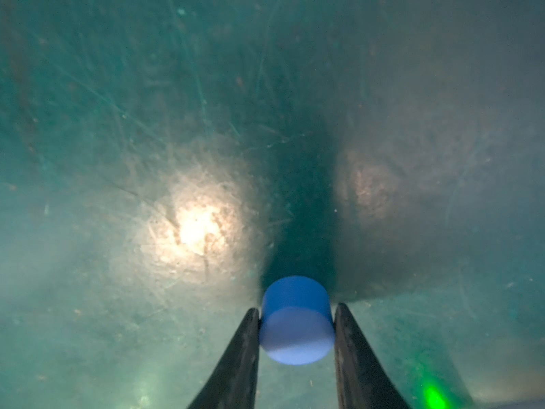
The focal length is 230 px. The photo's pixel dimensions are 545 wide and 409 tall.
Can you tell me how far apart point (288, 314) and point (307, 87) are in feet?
0.245

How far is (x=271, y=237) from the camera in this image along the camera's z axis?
0.092 meters

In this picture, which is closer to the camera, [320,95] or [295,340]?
[320,95]

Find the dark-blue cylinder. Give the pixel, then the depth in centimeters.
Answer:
[296, 329], 9.0 centimeters

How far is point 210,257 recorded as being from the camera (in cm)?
9.8

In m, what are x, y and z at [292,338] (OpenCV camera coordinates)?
(0.008, 0.048, 0.092)

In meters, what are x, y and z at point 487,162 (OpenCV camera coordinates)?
(0.076, -0.014, 0.074)

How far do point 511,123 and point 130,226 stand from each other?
140 millimetres

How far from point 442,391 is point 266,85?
0.172 metres

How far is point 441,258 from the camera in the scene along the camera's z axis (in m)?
0.091

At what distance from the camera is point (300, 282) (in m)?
0.095

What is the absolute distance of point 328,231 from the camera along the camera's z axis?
89 mm

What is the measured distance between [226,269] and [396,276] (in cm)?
7.2

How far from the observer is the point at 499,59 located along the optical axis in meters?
0.061

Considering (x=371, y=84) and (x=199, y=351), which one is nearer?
(x=371, y=84)

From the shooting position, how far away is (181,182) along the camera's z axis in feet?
0.279

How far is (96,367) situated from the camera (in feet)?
0.428

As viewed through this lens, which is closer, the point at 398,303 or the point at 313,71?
the point at 313,71
